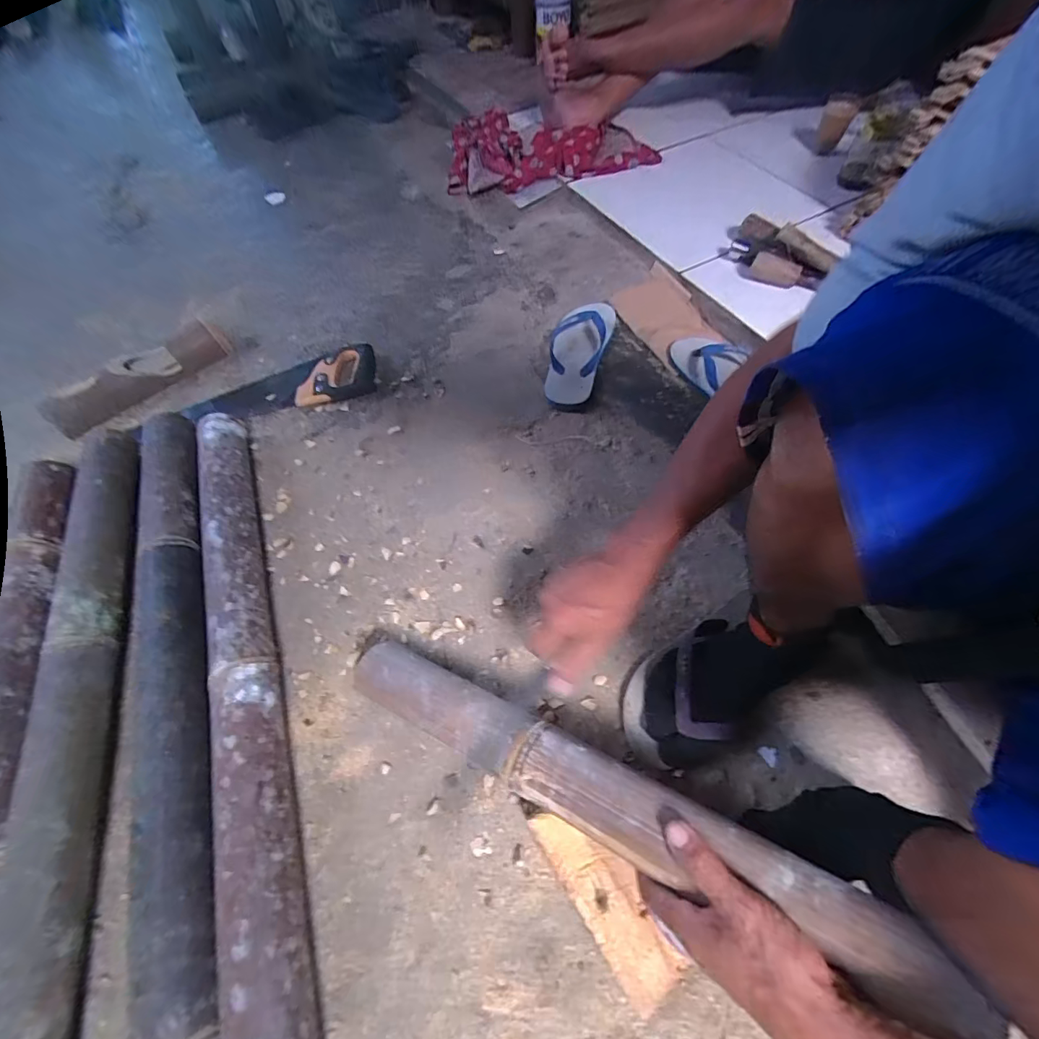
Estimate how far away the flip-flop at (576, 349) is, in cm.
82.0
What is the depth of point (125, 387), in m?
0.757
